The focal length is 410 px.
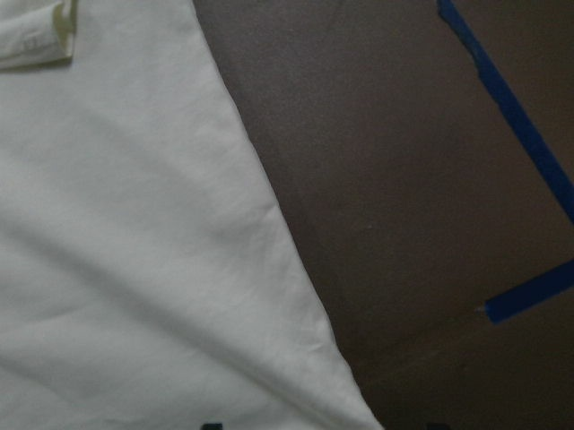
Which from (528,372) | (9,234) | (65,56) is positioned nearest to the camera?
(528,372)

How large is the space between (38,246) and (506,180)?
8.70 inches

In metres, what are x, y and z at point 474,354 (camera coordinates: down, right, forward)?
(0.060, 0.079, 0.175)

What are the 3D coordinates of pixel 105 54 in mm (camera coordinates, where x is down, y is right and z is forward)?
(-85, -97, 221)

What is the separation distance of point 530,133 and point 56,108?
9.26 inches

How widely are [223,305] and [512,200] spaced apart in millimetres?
140

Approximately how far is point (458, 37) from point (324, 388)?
0.18 m

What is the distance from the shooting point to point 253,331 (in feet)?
0.58

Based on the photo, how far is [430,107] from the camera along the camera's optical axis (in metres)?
0.20

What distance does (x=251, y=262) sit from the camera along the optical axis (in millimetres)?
187

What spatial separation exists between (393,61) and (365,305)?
12.4 centimetres

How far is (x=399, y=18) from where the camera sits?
0.715ft

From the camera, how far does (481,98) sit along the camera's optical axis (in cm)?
20.4

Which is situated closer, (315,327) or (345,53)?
(315,327)

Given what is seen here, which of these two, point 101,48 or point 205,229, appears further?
point 101,48

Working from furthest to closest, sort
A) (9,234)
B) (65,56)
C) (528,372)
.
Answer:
(65,56)
(9,234)
(528,372)

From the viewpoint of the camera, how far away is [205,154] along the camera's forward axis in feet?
0.67

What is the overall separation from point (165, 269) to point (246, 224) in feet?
0.14

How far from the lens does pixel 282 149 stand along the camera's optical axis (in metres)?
0.20

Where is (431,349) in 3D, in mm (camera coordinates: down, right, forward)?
(58, 61, 177)

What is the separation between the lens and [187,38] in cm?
22.3

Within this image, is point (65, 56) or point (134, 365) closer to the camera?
point (134, 365)

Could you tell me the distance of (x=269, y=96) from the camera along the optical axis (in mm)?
212
